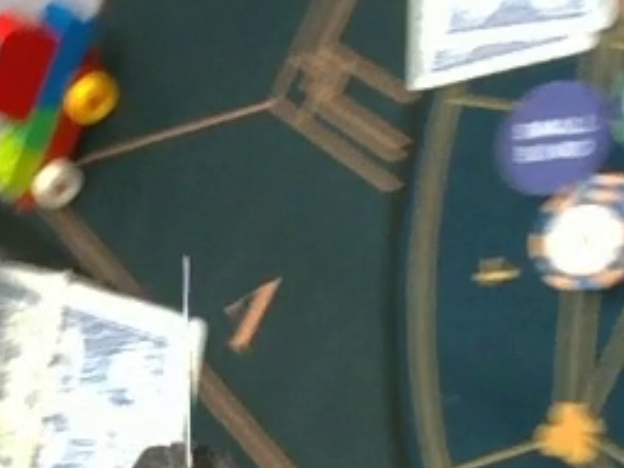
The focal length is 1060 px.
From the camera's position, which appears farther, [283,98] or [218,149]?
[218,149]

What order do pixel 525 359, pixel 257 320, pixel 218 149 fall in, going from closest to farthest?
pixel 525 359
pixel 257 320
pixel 218 149

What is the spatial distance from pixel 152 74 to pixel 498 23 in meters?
0.269

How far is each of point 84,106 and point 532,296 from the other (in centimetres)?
36.2

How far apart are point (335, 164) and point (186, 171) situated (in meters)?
0.126

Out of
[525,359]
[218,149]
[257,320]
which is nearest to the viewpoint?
[525,359]

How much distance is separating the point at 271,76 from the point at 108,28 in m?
0.184

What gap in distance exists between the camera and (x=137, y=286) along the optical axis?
65.8cm

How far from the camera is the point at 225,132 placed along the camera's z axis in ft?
2.025

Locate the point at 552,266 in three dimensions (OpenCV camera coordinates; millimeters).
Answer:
(93, 14, 427)

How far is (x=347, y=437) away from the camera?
0.512 m

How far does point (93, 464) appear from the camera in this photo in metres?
0.269

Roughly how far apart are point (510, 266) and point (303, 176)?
143mm

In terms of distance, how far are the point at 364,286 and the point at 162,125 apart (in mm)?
209

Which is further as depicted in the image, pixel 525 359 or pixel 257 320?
pixel 257 320

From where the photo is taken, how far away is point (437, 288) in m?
0.484

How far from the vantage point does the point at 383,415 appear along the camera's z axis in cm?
49.6

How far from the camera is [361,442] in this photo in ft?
1.653

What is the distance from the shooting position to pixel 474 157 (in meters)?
0.481

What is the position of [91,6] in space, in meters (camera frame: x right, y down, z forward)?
(-0.156, -0.159, 0.747)

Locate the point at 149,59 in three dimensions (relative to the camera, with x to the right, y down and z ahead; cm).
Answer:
(-10.5, -11.1, 68.5)

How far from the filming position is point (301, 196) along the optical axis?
1.844 feet
